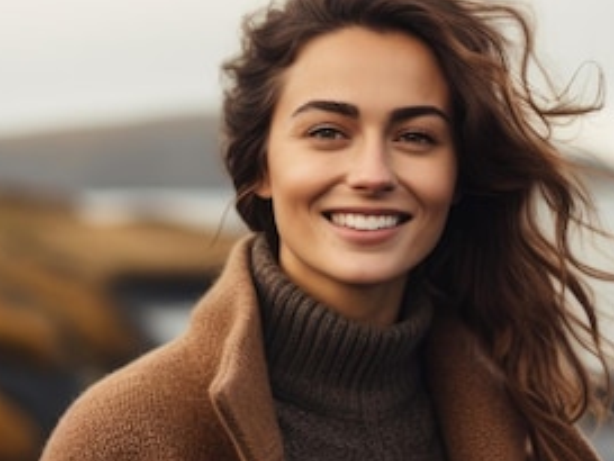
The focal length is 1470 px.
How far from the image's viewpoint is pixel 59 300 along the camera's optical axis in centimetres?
2604

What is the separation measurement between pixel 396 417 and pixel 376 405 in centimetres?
9

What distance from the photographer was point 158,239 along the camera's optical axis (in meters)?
39.8

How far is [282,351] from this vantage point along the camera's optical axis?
9.75ft

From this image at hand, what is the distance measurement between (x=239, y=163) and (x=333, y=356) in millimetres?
483

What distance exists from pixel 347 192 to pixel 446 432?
0.66 meters

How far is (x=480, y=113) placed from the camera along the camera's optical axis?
3039mm

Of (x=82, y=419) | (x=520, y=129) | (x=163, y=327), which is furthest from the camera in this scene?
(x=163, y=327)

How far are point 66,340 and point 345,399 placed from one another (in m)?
22.1

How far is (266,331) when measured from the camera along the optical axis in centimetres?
297

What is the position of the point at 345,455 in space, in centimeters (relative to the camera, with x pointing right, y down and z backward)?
(8, 46, -298)

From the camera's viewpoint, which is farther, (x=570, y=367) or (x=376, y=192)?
(x=570, y=367)

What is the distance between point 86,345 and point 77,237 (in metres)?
11.0

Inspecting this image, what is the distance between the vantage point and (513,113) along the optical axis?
3115 millimetres

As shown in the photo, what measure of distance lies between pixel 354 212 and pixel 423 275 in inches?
21.5

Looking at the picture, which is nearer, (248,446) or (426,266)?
(248,446)

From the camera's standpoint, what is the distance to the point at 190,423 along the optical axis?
2699 millimetres

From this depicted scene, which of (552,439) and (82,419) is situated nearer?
(82,419)

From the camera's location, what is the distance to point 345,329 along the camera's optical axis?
2.95 m

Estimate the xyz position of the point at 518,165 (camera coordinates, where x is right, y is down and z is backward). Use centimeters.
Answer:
(46, -14, -321)

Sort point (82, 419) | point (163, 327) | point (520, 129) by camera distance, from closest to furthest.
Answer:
point (82, 419), point (520, 129), point (163, 327)

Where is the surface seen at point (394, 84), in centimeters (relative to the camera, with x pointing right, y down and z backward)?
(17, -29, -292)

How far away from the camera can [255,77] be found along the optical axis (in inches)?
122
